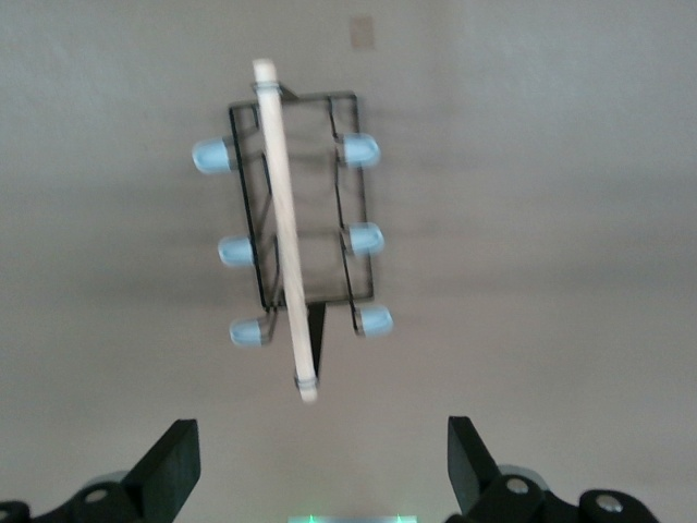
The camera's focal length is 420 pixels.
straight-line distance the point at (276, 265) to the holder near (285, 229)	0.21 metres
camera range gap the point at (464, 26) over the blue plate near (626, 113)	Blue plate not visible
